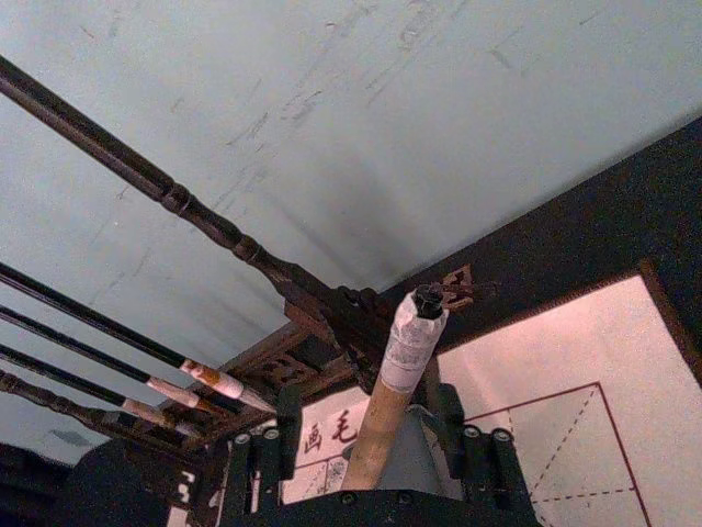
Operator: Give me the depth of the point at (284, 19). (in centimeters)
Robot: 24.4 centimetres
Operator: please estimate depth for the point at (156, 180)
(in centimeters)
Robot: 19.1 centimetres
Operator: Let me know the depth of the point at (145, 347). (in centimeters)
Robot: 26.1 centimetres
